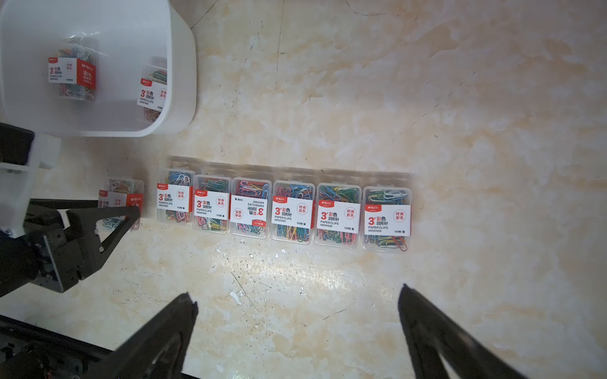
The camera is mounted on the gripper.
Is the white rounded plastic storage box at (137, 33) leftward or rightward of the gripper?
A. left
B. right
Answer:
A. left
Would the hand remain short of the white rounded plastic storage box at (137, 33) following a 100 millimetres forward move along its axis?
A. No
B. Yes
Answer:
B. Yes
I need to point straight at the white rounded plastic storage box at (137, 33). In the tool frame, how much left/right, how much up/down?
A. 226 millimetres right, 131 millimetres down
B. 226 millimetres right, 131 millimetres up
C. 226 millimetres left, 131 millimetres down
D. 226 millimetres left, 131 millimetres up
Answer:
D. 226 millimetres left, 131 millimetres up
